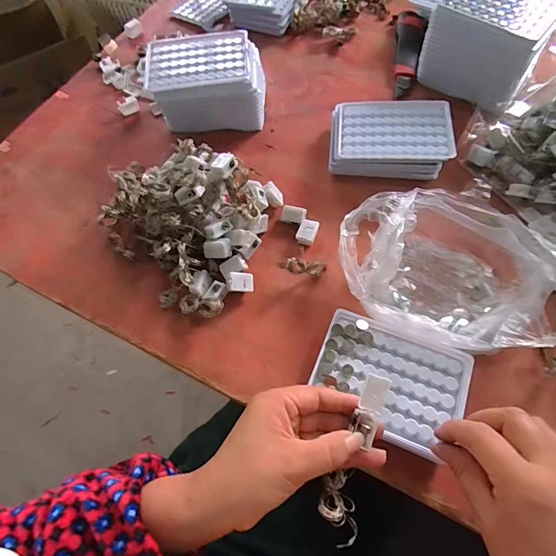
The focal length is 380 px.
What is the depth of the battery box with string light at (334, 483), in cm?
29.3
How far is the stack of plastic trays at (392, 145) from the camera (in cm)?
47.0
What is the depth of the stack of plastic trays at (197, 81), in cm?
50.4
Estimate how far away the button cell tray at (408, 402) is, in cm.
34.1
